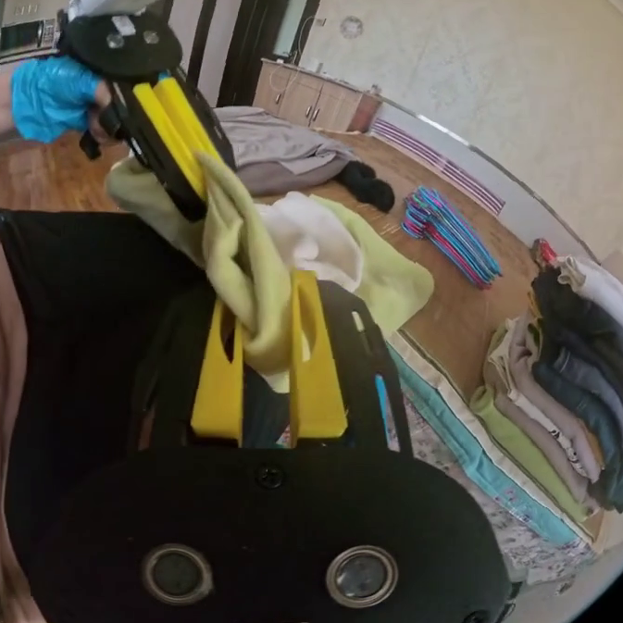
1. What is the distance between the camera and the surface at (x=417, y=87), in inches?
Approx. 68.4 in.
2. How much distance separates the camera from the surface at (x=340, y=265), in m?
Approx. 0.401 m.
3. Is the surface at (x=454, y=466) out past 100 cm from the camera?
No.
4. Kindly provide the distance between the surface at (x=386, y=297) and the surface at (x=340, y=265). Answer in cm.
Approx. 10.1 cm.
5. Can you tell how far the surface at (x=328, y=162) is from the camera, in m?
Approx. 0.808 m.
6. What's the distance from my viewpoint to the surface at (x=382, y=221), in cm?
Approx. 79.9 cm.
